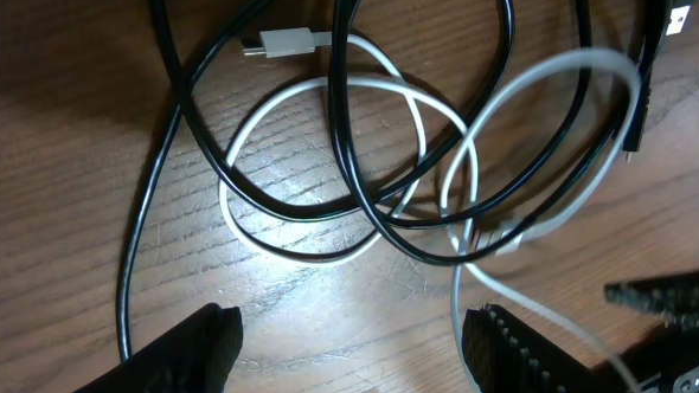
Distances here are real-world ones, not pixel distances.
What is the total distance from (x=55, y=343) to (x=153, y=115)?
3.98 inches

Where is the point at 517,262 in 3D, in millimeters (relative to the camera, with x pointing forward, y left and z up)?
(213, -93, -37)

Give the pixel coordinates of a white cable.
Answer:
(310, 85)

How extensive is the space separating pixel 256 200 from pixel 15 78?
82 millimetres

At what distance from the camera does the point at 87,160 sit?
12.8 cm

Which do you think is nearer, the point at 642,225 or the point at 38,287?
the point at 38,287

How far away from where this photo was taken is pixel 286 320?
18.1cm

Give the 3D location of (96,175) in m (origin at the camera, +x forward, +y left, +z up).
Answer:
(0.131, 0.086, 0.007)

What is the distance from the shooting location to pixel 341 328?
0.636 ft

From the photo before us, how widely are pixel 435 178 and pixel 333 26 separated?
80 mm

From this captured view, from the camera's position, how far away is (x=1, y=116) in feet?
0.382

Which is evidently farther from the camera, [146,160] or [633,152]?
[633,152]

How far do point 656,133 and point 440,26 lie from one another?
0.149 m

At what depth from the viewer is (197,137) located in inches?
5.25

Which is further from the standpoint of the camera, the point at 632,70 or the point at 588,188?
the point at 588,188

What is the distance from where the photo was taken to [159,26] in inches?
4.61

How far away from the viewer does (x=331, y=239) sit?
0.170 m

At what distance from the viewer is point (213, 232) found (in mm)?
153
